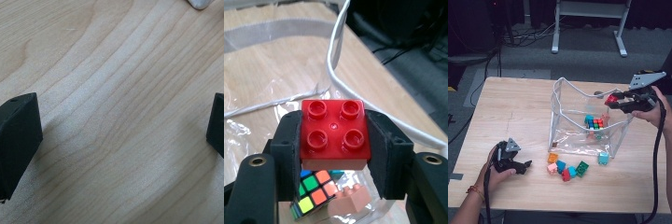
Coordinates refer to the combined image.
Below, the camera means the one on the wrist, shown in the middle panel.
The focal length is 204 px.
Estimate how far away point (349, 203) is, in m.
0.230
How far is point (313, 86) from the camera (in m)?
0.419
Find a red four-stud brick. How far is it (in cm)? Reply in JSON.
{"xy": [334, 132], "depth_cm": 9.6}
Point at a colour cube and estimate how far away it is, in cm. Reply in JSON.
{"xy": [313, 193], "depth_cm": 24.4}
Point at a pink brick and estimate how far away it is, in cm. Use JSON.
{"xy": [349, 198], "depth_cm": 22.8}
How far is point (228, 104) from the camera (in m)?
0.361
